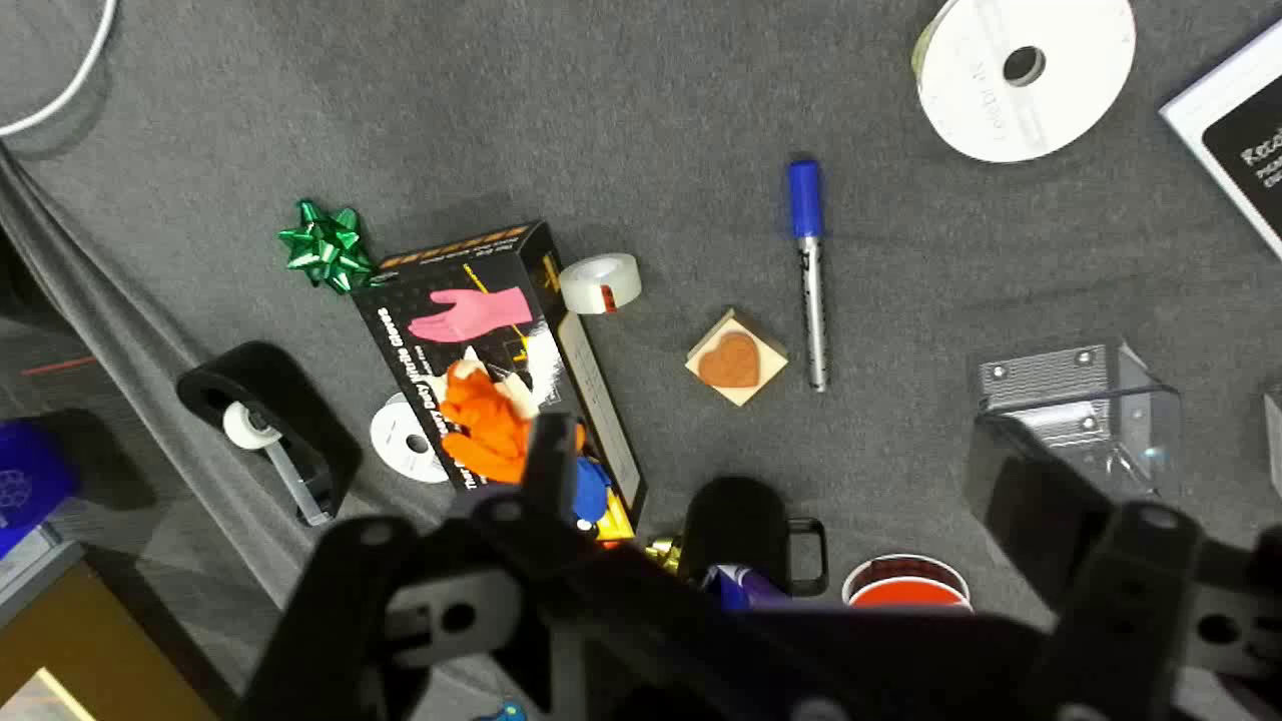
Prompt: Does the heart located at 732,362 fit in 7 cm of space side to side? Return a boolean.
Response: true

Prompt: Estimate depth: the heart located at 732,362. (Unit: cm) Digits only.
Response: 51.7

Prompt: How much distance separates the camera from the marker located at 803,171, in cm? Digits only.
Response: 44.1

